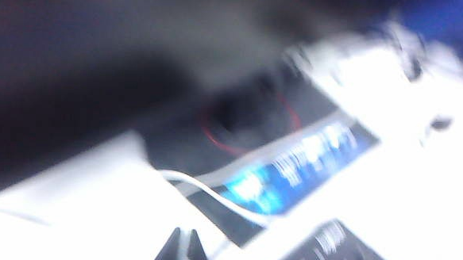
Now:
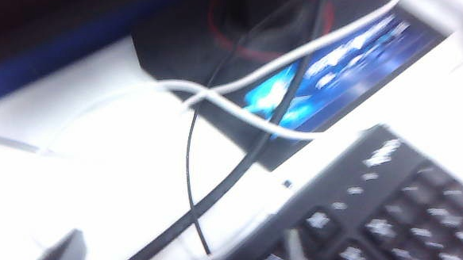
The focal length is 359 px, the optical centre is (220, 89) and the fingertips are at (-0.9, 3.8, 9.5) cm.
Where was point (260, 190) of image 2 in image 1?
out of view
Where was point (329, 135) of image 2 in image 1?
[287, 218]
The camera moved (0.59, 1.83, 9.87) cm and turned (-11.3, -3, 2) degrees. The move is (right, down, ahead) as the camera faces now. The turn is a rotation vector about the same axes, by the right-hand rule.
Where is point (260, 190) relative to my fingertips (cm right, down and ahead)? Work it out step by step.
In image 1: out of view, so can't triangulate
Depth ≈ 25.7 cm
Right of the camera = (x - centre x) · depth / focal length = (260 - 220) · 25.7 / 359 = 2.9 cm
Down from the camera = (y - centre y) · depth / focal length = (190 - 89) · 25.7 / 359 = 7.2 cm
Offset = (right, down, depth) - fingertips = (2.9, 7.2, 25.7) - (-0.9, 3.8, 9.5) = (3.8, 3.4, 16.2) cm
Between the fingers? no
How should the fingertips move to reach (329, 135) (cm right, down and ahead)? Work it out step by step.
In image 1: (287, 218)
Lens distortion: small
Corrected for the turn = (287, 218) rotated by (11.3, 3, -2) degrees = (306, 141)
Disparity in x = 306 - 329 = -23 px
Pixels from centre = 306 - 220 = 86 px
Depth = (focal length · move right - pixels from centre · move ahead) / disparity = (359 · 0.59 - 86 · 9.87) / (-23) = (211.81 - 848.82) / (-23) = -637.01 / (-23) = 27.7 cm
Right of the camera = (x - centre x) · depth / focal length = (329 - 220) · 27.7 / 359 = 8.4 cm
Down from the camera = (y - centre y) · depth / focal length = (135 - 89) · 27.7 / 359 = 3.5 cm
Offset = (right, down, depth) - fingertips = (8.4, 3.5, 27.7) - (-0.9, 3.8, 9.5) = (9.3, -0.3, 18.2) cm
Between the fingers? no
